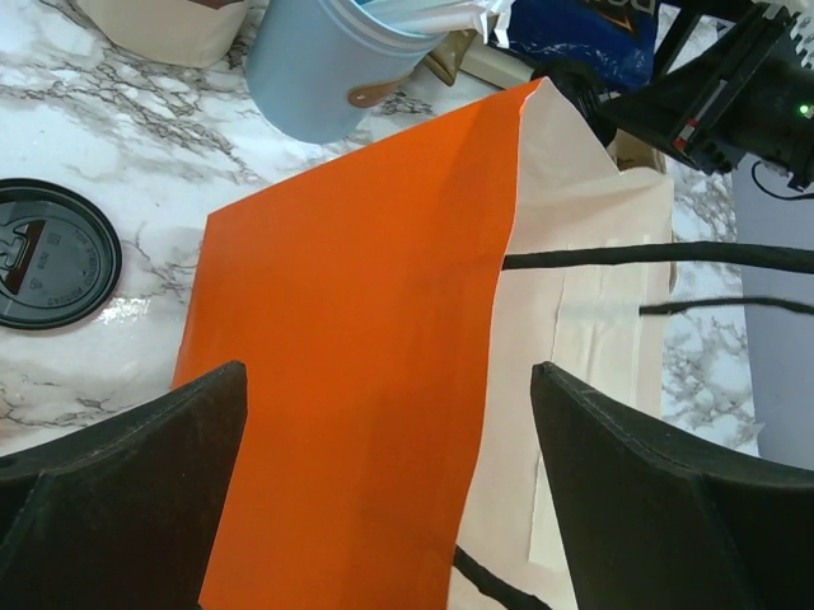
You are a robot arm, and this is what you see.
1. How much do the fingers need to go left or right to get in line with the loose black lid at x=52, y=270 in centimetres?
left 22.2 cm
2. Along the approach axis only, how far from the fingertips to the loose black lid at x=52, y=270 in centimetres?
14.0 cm
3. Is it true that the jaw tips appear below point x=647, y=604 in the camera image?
no
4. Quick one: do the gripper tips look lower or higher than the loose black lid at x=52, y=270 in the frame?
lower
